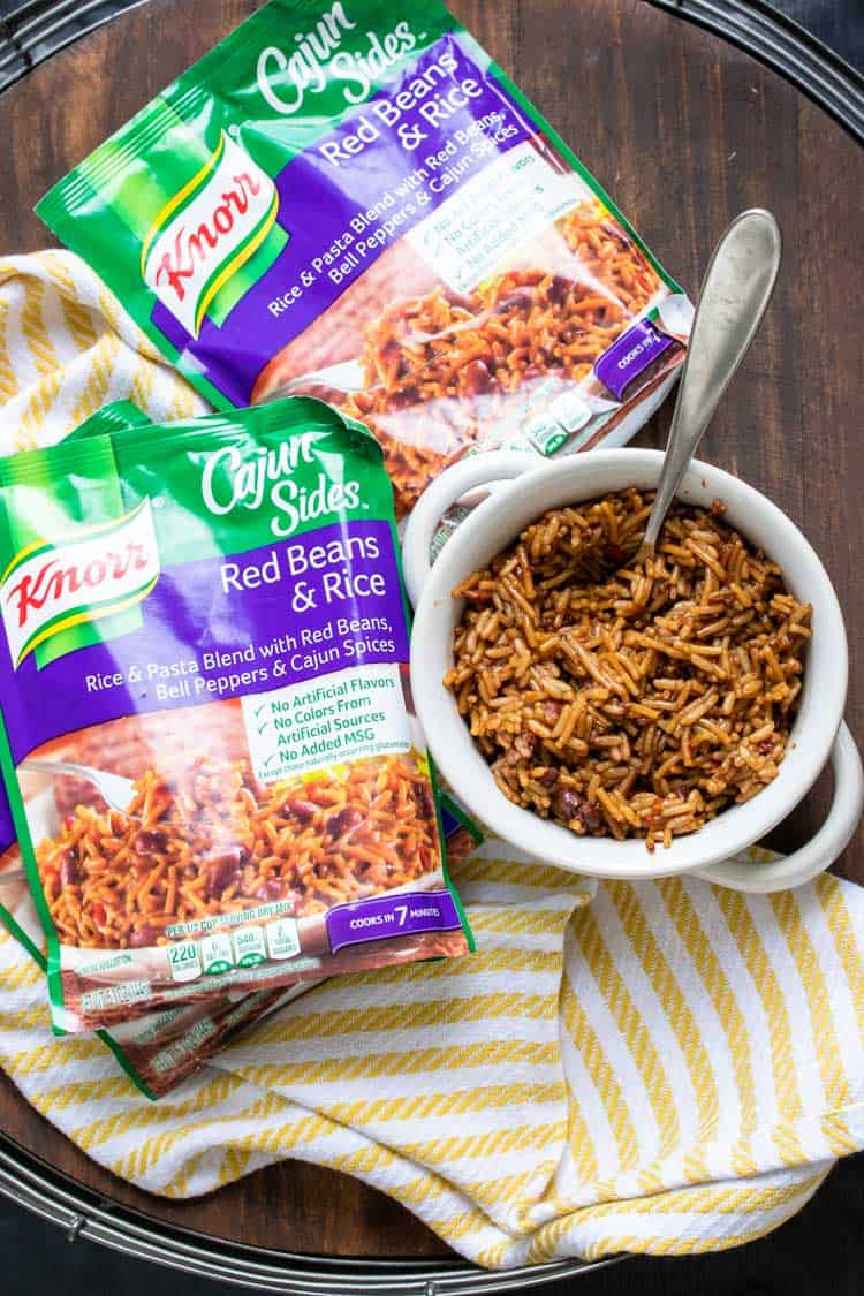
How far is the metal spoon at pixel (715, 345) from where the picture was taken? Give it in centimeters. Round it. roughly 68 centimeters
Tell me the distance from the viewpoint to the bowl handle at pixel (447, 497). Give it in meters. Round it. roughly 0.71 meters
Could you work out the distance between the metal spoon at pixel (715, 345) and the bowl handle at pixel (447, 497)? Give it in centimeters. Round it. roughly 10 centimeters
